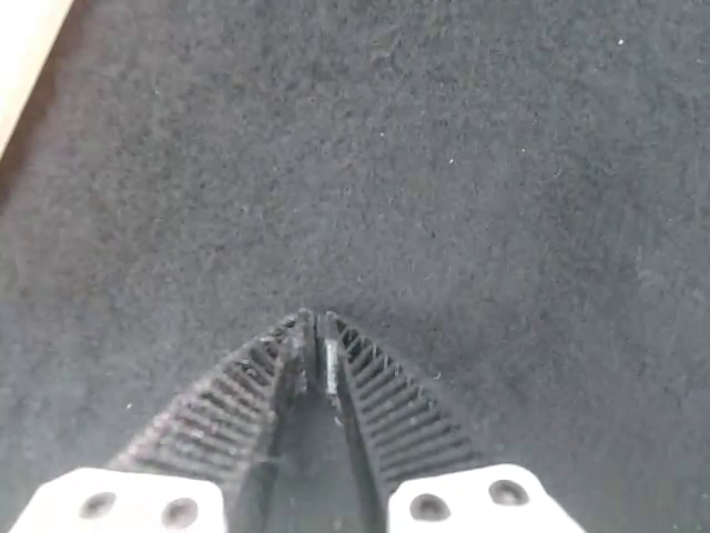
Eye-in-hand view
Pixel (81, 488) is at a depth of 7.9 centimetres.
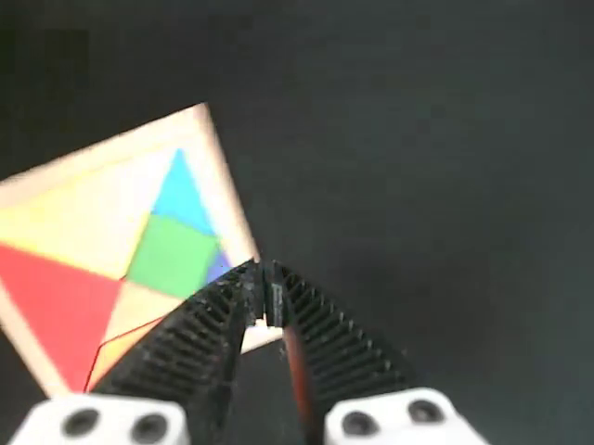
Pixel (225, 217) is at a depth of 20.6 centimetres.
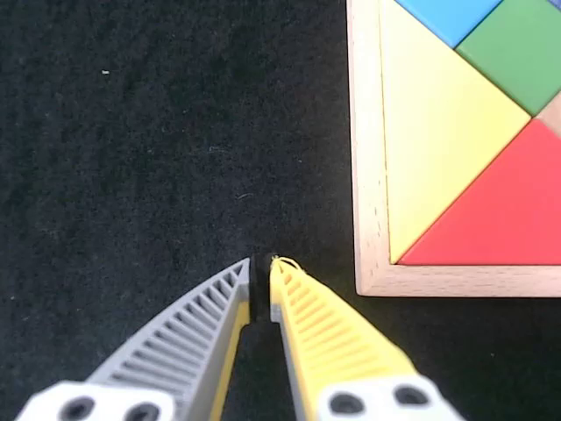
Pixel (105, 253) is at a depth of 14.0 centimetres.
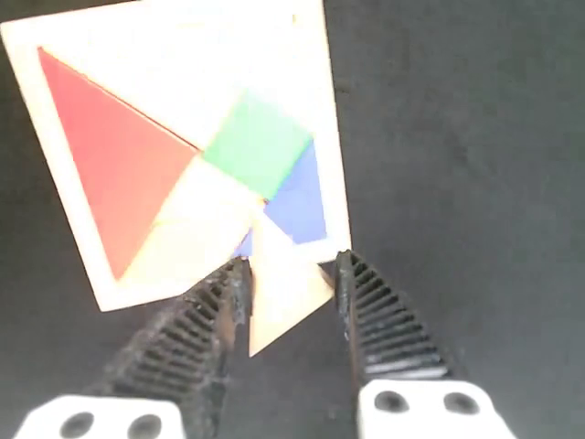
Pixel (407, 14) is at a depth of 18.7 centimetres.
